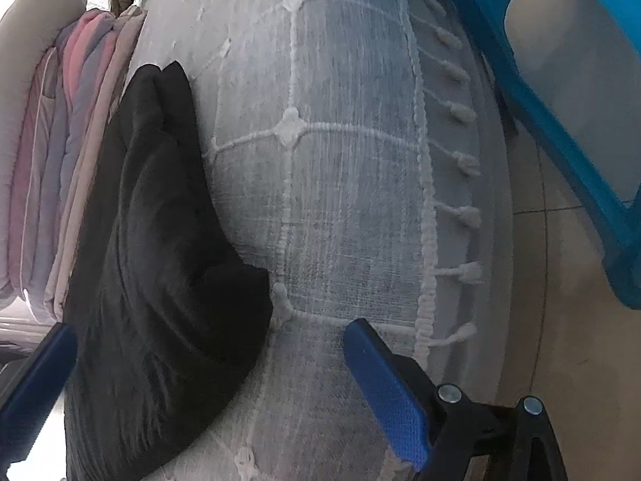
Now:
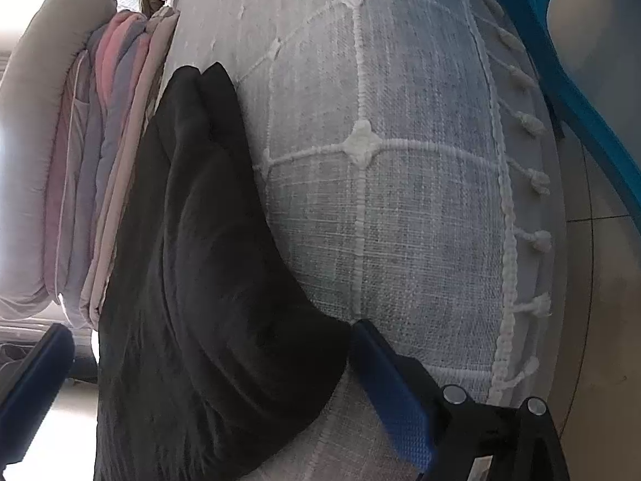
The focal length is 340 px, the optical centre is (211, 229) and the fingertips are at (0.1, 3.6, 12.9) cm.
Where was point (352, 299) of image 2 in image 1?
[277, 261]
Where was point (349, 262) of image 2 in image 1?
[276, 229]
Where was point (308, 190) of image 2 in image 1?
[245, 171]
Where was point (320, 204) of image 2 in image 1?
[255, 182]
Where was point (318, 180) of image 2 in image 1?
[253, 161]
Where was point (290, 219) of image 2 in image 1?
[231, 197]
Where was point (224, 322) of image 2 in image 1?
[163, 268]
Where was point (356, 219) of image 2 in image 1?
[283, 191]
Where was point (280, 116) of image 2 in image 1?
[225, 108]
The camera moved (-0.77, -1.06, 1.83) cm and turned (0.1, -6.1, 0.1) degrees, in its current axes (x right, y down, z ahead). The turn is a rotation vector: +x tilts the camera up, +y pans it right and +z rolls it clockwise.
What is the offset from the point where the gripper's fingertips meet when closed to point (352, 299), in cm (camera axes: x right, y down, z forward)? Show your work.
Same point in image 1: (277, 261)
Lens distortion: too large to triangulate
Depth by eye ≈ 11.2 cm
Right of the camera ≈ 5.1 cm
Down from the camera ≈ 2.5 cm
From the fingertips = (right, down, depth) - fingertips = (5.1, 2.5, 11.2) - (0.1, 3.6, 12.9) = (5.0, -1.1, -1.7) cm
If I closed now, would that point be between the fingertips? maybe
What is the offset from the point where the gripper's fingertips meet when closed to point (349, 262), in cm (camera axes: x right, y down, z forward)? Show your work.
Same point in image 1: (276, 229)
Lens distortion: too large to triangulate
Depth by eye ≈ 11.6 cm
Right of the camera ≈ 5.0 cm
Down from the camera ≈ 1.2 cm
From the fingertips = (right, down, depth) - fingertips = (5.0, 1.2, 11.6) - (0.1, 3.6, 12.9) = (4.9, -2.4, -1.3) cm
If I closed now, would that point be between the fingertips? no
